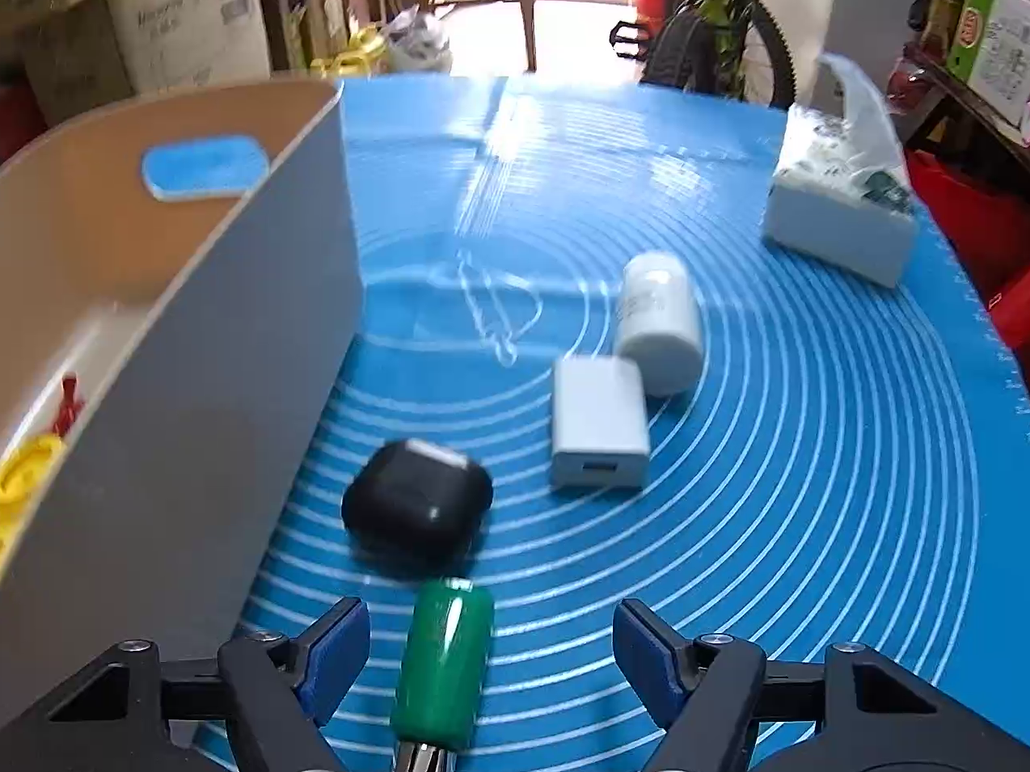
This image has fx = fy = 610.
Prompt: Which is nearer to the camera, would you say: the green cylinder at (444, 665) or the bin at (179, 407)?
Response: bin

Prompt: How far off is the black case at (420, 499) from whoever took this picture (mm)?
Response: 209

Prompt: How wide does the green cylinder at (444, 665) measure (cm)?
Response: 3

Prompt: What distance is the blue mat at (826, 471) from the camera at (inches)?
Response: 9

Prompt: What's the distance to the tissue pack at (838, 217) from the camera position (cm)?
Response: 29

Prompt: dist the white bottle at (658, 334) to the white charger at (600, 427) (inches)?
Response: 2

